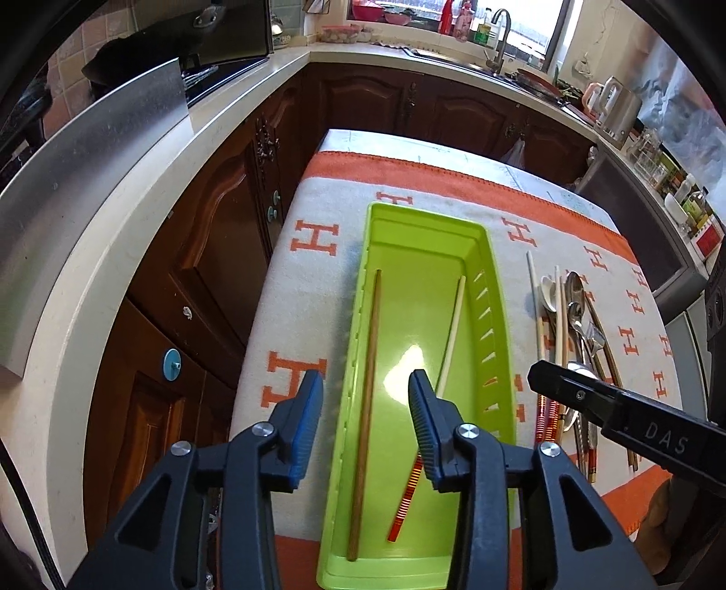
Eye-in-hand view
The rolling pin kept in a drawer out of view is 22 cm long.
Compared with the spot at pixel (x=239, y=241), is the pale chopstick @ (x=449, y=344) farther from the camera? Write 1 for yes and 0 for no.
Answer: 0
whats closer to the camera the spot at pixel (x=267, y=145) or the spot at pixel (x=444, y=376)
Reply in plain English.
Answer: The spot at pixel (x=444, y=376) is closest.
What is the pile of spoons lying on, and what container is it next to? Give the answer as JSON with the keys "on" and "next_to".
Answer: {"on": "tablecloth", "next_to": "green tray"}
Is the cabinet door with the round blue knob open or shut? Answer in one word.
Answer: Shut
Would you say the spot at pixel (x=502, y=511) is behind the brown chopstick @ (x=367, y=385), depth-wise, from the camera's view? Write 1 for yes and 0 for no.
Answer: 0
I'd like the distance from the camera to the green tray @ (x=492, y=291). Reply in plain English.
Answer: The camera is 8.6 in from the green tray @ (x=492, y=291).
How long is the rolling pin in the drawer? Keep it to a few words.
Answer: 22 cm long
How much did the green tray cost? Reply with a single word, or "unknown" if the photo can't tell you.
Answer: Unknown
